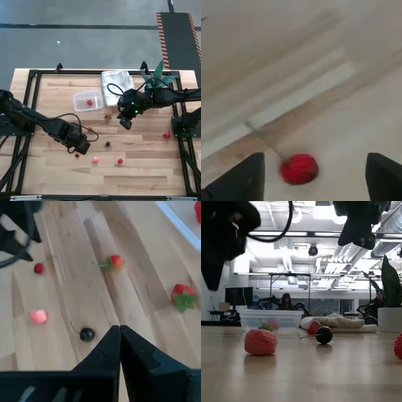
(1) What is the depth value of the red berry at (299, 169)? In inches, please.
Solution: 6.4 inches
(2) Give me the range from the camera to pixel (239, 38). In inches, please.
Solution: 5.7 inches
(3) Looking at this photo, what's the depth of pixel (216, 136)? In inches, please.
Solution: 6.2 inches
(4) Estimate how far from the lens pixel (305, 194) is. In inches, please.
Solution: 7.4 inches
